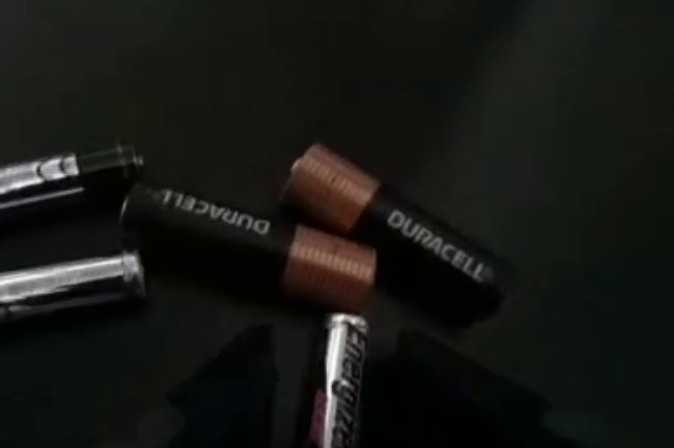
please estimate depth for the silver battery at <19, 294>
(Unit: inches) 3.6 in
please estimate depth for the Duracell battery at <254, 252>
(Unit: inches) 3.8 in
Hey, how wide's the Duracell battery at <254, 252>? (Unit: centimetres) 1.3 cm
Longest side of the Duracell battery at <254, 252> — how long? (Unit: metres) 0.045 m
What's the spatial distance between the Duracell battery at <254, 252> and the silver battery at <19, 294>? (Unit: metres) 0.039 m
